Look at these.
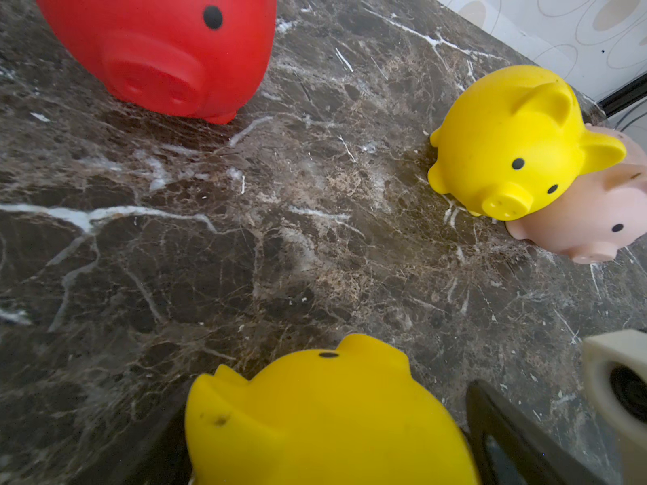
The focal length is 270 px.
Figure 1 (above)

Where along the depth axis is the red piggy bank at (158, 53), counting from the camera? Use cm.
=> 11.1 cm
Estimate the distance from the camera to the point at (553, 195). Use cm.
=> 19.8 cm
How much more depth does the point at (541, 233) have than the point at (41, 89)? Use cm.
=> 10.0 cm
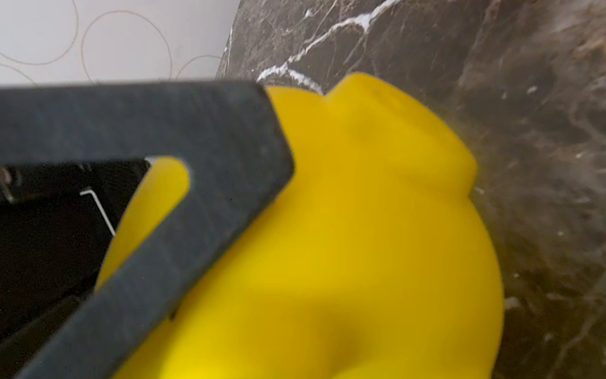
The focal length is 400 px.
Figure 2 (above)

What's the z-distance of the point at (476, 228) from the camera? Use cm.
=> 8.4 cm
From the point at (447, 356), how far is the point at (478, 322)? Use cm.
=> 0.9 cm
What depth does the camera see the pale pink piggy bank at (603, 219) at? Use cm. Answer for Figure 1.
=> 21.4 cm
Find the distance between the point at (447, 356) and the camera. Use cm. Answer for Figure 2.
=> 7.5 cm
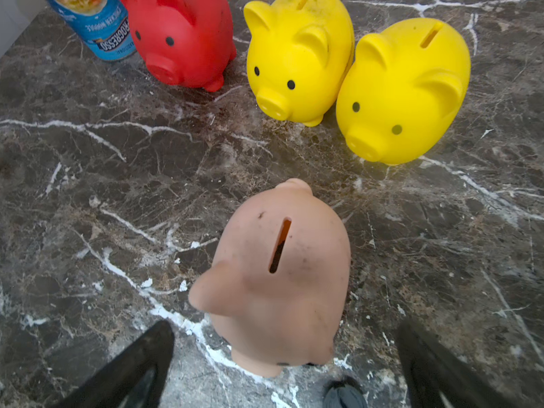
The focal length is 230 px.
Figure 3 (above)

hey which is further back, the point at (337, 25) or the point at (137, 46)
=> The point at (137, 46)
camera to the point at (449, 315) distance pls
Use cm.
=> 19.3 cm
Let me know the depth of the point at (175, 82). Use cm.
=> 26.3 cm
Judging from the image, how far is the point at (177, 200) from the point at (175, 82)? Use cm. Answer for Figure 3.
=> 12.4 cm
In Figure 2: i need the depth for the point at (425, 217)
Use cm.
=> 7.9 cm
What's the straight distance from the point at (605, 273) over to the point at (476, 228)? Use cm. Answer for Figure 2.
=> 4.1 cm
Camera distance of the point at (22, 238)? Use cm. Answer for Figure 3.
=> 28.1 cm
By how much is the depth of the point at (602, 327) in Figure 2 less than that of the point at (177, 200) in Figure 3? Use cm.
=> 17.2 cm
